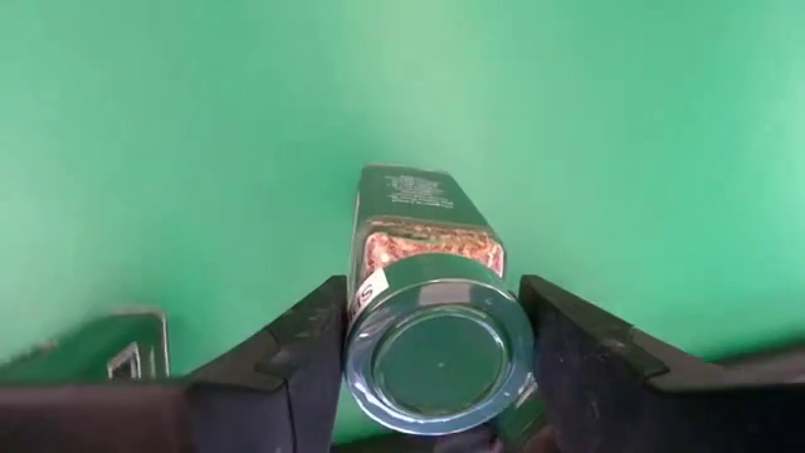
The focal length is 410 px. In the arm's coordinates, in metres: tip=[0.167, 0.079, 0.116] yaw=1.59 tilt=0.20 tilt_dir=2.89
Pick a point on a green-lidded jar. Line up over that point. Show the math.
Green-lidded jar: at (440, 339)
Spot straight below the gripper: (441, 296)
Error right in the picture ≈ -0.003 m
Error up in the picture ≈ -0.001 m
Picture right, in the arm's axes = (cos(yaw), sin(yaw)) = (cos(1.59), sin(1.59)) = (-0.019, 1.000)
Picture up, in the arm's axes = (-sin(yaw), cos(yaw)) = (-1.000, -0.019)
Move = error right × picture right + error up × picture up = -0.003 × (-0.019, 1.000) + (-0.001) × (-1.000, -0.019) = (0.001, -0.003) m
New position = tip + move = (0.167, 0.079) + (0.001, -0.003) = (0.168, 0.076) m
Distance to move = √(0.001² + (-0.003)²) = 0.003 m
Lined up before the move (within 0.02 m)? 0.003 < 0.02, so yes
